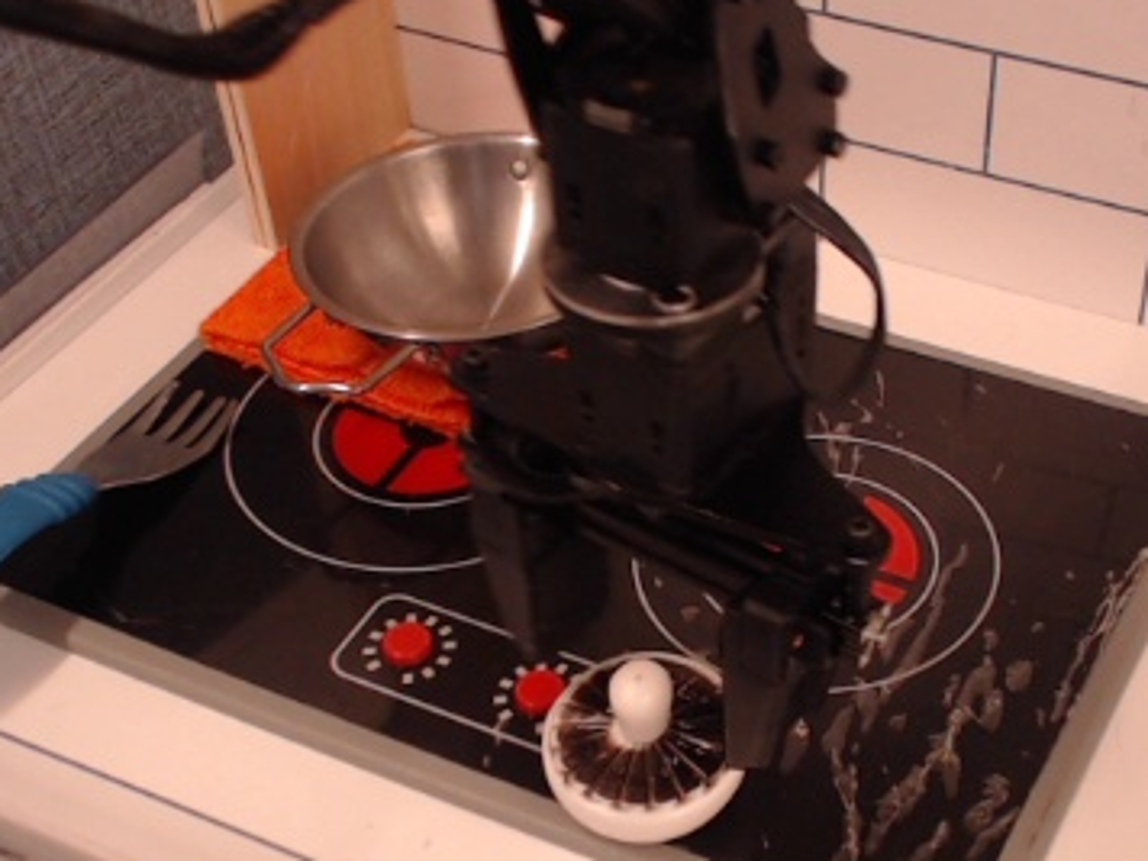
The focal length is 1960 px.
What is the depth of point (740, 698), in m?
0.389
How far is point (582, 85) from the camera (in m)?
0.323
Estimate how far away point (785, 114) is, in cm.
33.0
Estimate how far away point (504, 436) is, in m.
0.399
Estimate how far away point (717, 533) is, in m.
0.388
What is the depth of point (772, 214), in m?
0.339
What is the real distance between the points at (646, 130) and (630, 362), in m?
0.048
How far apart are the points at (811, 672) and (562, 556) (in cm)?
5.9
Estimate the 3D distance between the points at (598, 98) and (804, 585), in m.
0.100
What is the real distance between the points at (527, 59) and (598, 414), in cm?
6.8
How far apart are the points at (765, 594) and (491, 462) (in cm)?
6.8
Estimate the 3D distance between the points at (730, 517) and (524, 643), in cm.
8.0
